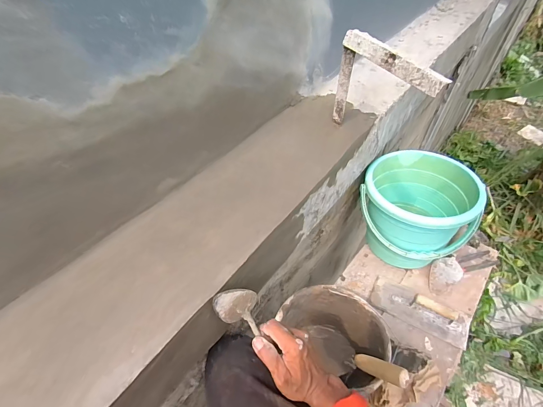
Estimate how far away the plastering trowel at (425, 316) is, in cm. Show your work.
Edges: (373, 289), (467, 334)
Physical span ~ 30.0 cm
Span in the image = sqrt((467 - 373)**2 + (334 - 289)**2) = 104 px
Focal length ~ 290 px
Distance = focal length * physical span / span in the image = 290 * 30.0 / 104 = 83.7 cm
